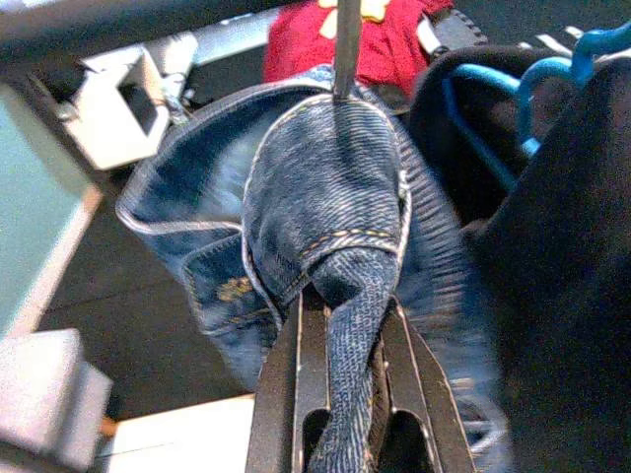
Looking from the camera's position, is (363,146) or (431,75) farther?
(431,75)

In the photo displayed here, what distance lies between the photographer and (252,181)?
0.11m

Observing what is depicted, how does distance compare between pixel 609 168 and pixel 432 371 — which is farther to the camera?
pixel 609 168

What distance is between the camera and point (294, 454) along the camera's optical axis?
2.48 inches

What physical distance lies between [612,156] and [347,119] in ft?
0.36

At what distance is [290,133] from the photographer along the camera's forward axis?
104 millimetres

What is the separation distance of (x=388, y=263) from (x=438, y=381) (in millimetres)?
24

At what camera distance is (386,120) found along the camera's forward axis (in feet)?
0.32

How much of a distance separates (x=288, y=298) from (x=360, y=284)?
2.8 cm

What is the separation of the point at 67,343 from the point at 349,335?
0.93 m

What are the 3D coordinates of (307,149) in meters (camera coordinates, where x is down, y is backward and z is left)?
(-0.021, -0.100, 0.003)

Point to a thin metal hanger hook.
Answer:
[345, 45]

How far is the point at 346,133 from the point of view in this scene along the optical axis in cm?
9.7

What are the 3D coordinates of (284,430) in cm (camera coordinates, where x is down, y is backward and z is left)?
(3.1, -6.3, 0.5)

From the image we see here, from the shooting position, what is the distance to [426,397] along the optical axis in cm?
6.9

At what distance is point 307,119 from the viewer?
0.333 feet

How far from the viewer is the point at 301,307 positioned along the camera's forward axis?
0.08 meters

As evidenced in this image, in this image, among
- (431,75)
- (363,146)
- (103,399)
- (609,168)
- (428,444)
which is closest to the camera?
(428,444)
